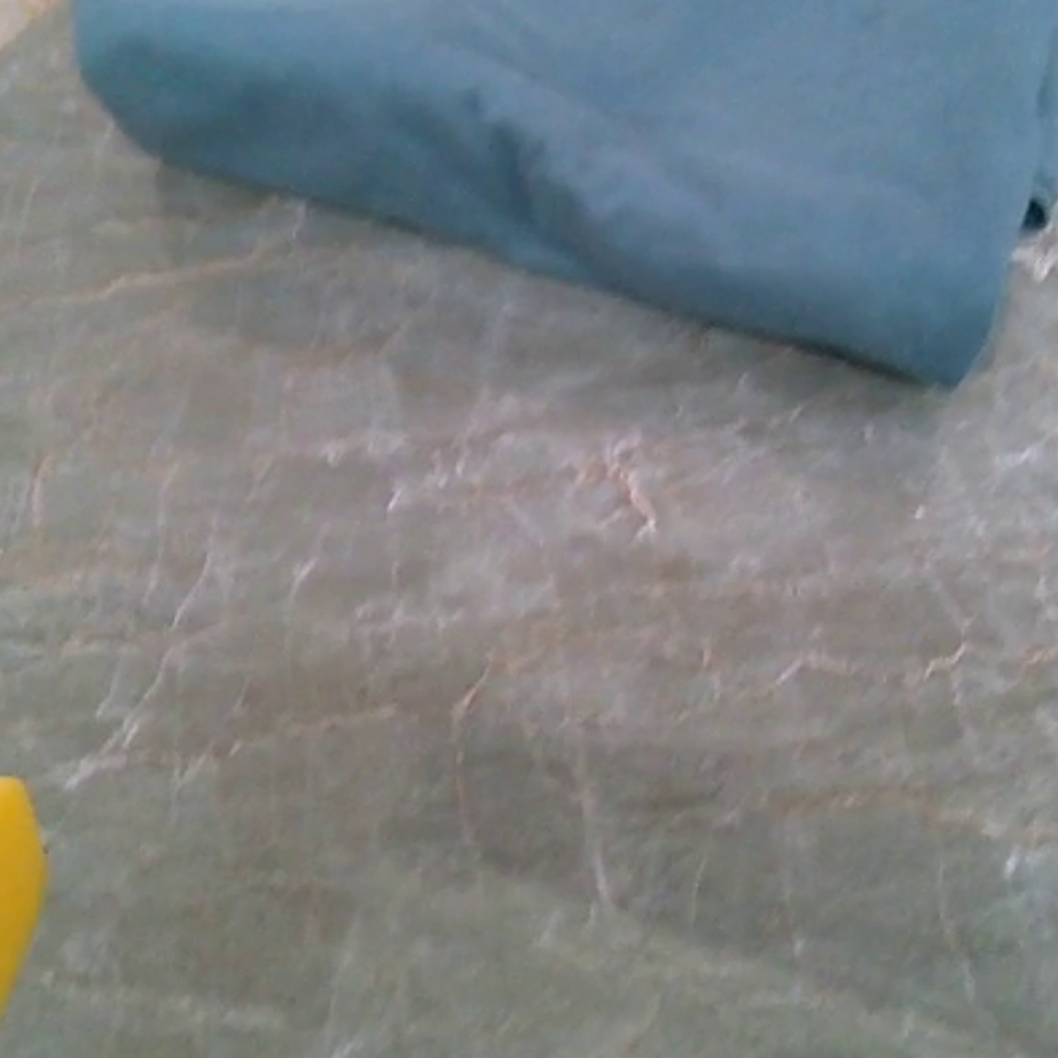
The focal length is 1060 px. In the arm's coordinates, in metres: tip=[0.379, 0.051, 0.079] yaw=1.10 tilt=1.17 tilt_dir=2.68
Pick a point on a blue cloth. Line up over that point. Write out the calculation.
Blue cloth: at (688, 38)
Where the gripper would land: (567, 996)
Error right in the picture ≈ 0.031 m
Error up in the picture ≈ 0.195 m
Picture right, in the arm's axes = (cos(yaw), sin(yaw)) = (cos(1.10), sin(1.10)) = (0.454, 0.891)
Picture up, in the arm's axes = (-sin(yaw), cos(yaw)) = (-0.891, 0.454)
Move = error right × picture right + error up × picture up = 0.031 × (0.454, 0.891) + 0.195 × (-0.891, 0.454) = (-0.160, 0.116) m
New position = tip + move = (0.379, 0.051) + (-0.160, 0.116) = (0.219, 0.167) m
Length of the move = √((-0.160)² + 0.116²) = 0.198 m
Lined up to begin with (within 0.02 m)? 0.198 ≥ 0.02, so no
